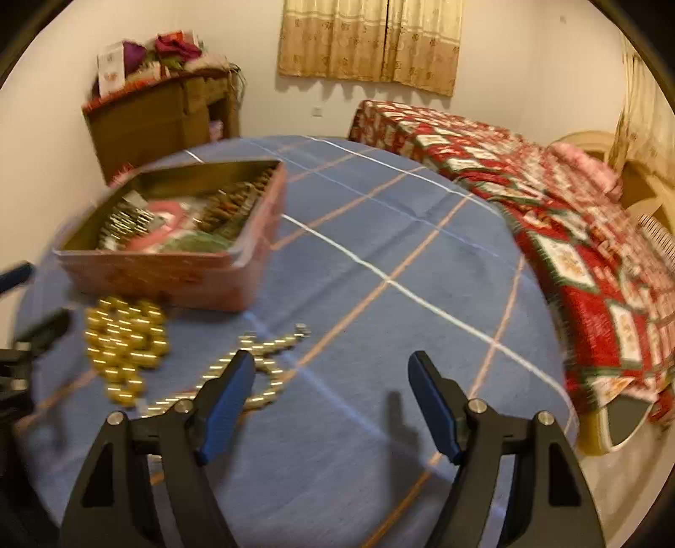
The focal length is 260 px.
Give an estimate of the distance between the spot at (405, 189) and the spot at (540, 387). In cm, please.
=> 25.6
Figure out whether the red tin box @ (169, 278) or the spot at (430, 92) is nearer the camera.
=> red tin box @ (169, 278)
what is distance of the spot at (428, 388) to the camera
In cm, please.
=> 8.7
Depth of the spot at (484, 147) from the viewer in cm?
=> 53.8
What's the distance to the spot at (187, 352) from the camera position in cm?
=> 13.9
